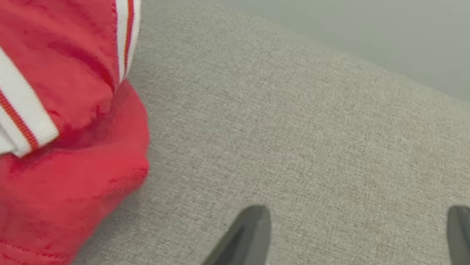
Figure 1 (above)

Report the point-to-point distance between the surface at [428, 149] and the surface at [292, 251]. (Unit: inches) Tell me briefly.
My estimate is 5.5 in.
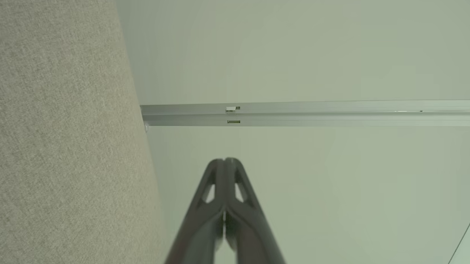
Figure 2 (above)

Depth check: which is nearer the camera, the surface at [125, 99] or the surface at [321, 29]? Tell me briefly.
It looks like the surface at [125, 99] is nearer.
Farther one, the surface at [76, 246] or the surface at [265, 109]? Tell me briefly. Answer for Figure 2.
The surface at [265, 109].
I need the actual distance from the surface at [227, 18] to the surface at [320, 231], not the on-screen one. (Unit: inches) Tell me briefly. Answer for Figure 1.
I get 8.1 in.
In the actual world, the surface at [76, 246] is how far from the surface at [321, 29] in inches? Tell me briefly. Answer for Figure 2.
Straight line: 21.0 in.
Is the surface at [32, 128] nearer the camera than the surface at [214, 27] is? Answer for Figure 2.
yep
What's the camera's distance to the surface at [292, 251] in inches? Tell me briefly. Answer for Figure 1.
Looks like 8.0 in.
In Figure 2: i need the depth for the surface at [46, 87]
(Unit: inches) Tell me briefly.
Looks like 7.7 in.
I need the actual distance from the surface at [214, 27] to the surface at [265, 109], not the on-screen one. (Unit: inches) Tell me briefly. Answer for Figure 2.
About 8.3 in apart.
